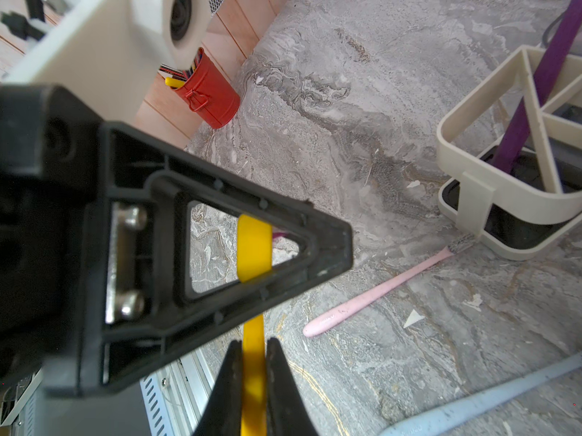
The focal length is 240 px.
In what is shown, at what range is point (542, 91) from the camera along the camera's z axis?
177 millimetres

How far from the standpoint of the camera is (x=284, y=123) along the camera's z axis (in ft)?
1.441

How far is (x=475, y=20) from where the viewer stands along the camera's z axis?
1.098 feet

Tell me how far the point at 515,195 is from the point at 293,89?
387mm

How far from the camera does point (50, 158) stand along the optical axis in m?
0.045

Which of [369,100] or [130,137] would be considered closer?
[130,137]

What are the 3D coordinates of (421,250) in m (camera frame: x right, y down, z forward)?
(0.129, 0.031, 0.270)

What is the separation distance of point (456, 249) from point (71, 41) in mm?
294

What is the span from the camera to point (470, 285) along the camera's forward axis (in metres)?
0.244

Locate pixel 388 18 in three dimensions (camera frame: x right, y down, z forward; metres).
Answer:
(0.149, -0.294, 0.407)

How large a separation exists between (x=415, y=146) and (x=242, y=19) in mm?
520

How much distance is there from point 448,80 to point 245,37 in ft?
1.593

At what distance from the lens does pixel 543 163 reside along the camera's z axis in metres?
0.162

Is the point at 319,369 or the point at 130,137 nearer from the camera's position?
the point at 130,137

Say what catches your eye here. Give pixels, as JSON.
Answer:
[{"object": "yellow toothbrush", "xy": [252, 244]}, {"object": "toothbrush holder", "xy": [481, 151]}]

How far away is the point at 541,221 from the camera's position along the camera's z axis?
166 mm

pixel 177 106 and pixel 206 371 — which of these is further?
pixel 177 106

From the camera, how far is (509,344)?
220 mm
